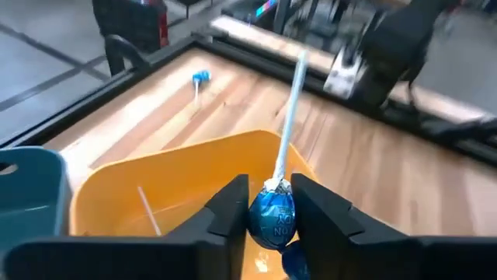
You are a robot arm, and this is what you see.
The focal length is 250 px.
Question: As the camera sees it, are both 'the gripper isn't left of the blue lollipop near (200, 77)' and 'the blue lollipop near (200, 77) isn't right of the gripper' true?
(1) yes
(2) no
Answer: 1

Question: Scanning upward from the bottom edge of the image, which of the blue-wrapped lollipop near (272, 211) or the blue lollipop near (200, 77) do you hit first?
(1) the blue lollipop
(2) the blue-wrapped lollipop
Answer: 2

